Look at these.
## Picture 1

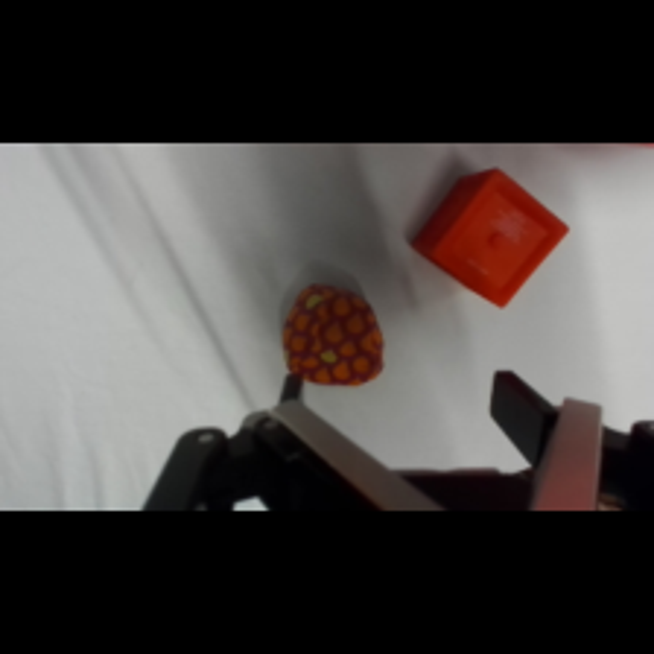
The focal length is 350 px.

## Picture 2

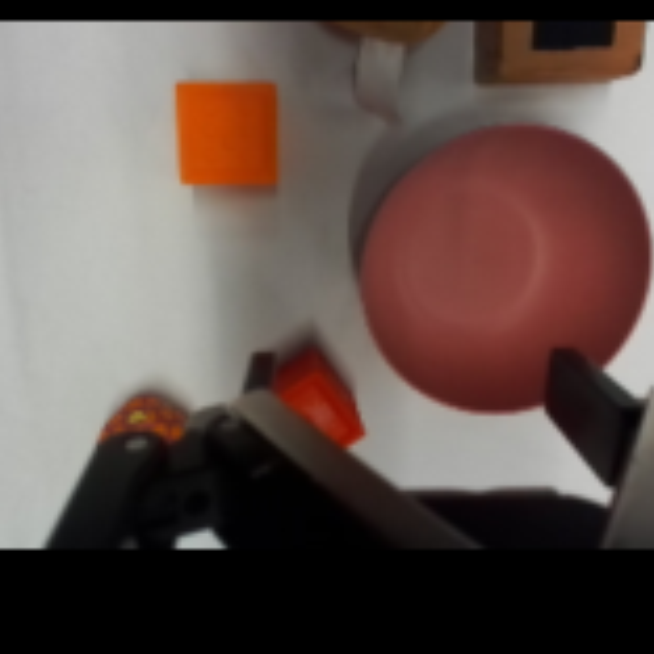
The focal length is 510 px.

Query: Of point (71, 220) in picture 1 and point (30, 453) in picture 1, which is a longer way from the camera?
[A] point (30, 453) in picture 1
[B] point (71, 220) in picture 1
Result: [A]
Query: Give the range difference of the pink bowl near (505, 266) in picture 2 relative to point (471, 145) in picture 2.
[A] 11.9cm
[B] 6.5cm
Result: [B]
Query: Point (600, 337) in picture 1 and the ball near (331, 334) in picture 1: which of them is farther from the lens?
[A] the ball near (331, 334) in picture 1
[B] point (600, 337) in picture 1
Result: [B]
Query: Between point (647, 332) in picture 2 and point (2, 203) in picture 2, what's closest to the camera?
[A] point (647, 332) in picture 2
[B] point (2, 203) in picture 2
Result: [B]
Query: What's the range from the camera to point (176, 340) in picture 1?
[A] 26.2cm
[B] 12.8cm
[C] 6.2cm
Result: [A]
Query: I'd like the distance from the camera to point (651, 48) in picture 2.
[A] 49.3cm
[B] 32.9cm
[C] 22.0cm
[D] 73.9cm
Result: [B]
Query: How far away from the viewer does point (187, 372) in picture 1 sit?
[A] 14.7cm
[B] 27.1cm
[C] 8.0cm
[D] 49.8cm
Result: [B]
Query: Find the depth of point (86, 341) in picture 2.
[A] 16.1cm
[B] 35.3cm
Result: [B]
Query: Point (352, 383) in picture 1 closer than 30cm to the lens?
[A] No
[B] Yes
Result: [B]
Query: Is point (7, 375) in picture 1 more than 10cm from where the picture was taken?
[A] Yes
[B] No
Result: [A]
